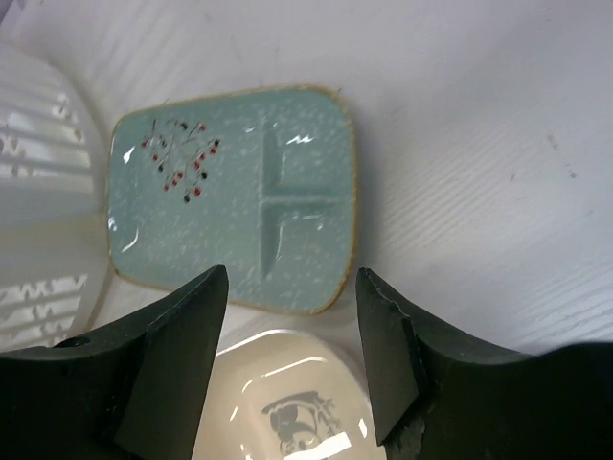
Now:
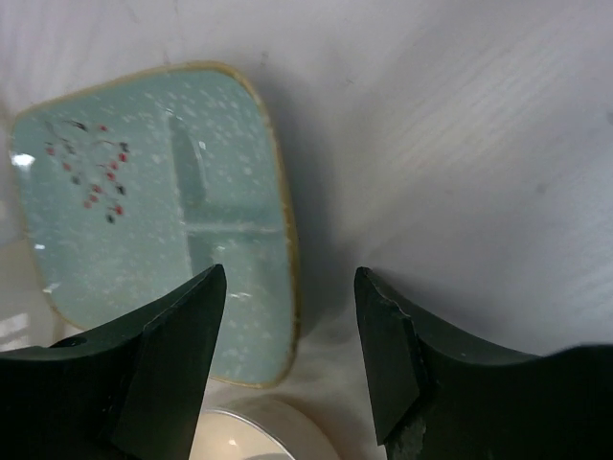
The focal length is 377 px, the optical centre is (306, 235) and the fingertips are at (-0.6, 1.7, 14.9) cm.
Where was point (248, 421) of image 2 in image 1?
[308, 335]
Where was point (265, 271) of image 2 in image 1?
[322, 234]
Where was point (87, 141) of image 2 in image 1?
[183, 137]
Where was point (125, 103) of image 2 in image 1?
[233, 109]
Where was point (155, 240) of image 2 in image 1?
[228, 214]
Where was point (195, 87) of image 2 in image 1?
[295, 102]
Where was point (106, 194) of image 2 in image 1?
[188, 179]
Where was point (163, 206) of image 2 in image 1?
[241, 187]
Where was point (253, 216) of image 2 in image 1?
[320, 191]
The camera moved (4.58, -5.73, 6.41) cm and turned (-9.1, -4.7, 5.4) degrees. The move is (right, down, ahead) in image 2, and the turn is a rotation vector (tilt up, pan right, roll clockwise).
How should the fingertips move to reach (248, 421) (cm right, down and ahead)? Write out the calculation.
Same point in image 1: (308, 335)
Lens distortion: small
With the camera's turn undone = (308, 335) rotated by (9.1, 4.7, -5.4) degrees = (345, 271)
Parallax in y = 271 - 421 = -150 px
Pixels from centre = 271 - 235 = 36 px
Depth = (focal length * move down - pixels from centre * move ahead) / parallax = (377 * (-5.73) - 36 * 6.41) / (-150) = (-2160.21 - 230.76) / (-150) = -2390.97 / (-150) = 15.9 cm
Right of the camera = (x - centre x) * depth / focal length = (248 - 306) * 15.9 / 377 = -2.4 cm
Down from the camera = (y - centre y) * depth / focal length = (421 - 235) * 15.9 / 377 = 7.8 cm
From the fingertips = (right, down, depth) - fingertips = (-2.4, 7.8, 15.9) - (-0.6, 1.7, 14.9) = (-1.8, 6.1, 1.0) cm
Between the fingers? no
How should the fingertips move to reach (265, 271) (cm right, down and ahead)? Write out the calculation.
Same point in image 1: (322, 234)
Lens distortion: small
With the camera's turn undone = (322, 234) rotated by (9.1, 4.7, -5.4) degrees = (351, 170)
Parallax in y = 170 - 271 = -101 px
Pixels from centre = 170 - 235 = -65 px
Depth = (focal length * move down - pixels from centre * move ahead) / parallax = (377 * (-5.73) - (-65) * 6.41) / (-101) = (-2160.21 - (-416.65)) / (-101) = -1743.56 / (-101) = 17.3 cm
Right of the camera = (x - centre x) * depth / focal length = (265 - 306) * 17.3 / 377 = -1.9 cm
Down from the camera = (y - centre y) * depth / focal length = (271 - 235) * 17.3 / 377 = 1.7 cm
From the fingertips = (right, down, depth) - fingertips = (-1.9, 1.7, 17.3) - (-0.6, 1.7, 14.9) = (-1.3, 0.0, 2.4) cm
Between the fingers? maybe
